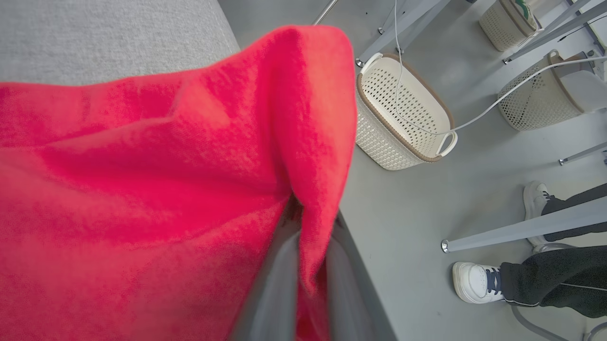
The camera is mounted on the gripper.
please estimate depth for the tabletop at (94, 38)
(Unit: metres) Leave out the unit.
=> 0.152
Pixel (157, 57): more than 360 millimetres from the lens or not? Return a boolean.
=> False
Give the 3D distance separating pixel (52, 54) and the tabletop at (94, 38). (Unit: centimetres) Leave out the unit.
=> 2.8
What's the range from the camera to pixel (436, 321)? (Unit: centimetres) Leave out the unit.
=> 66.6
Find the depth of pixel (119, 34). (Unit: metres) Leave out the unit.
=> 0.161
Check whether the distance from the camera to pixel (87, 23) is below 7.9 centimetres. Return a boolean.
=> False
